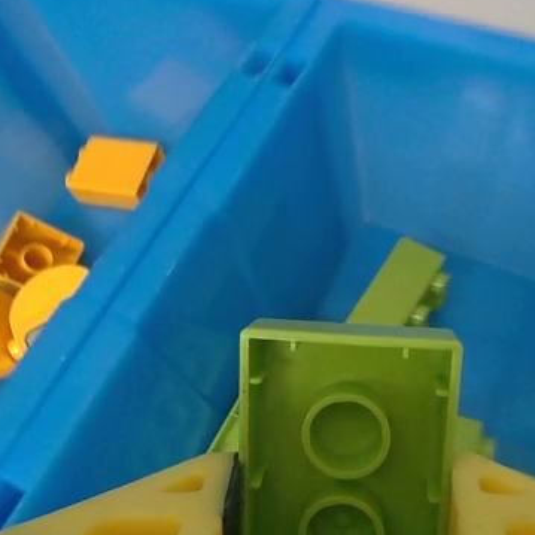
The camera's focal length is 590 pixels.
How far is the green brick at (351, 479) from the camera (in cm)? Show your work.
Physical size ≈ 2.9 cm
Edge pixels: (240, 476), (448, 482)
Apparent size = √((448 − 240)² + (482 − 476)²) = 208 px
Depth = focal length × physical size ÷ apparent size = 590 × 2.9 ÷ 208 = 8.2 cm
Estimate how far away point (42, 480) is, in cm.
12.5
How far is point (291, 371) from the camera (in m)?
0.085
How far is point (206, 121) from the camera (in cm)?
16.9
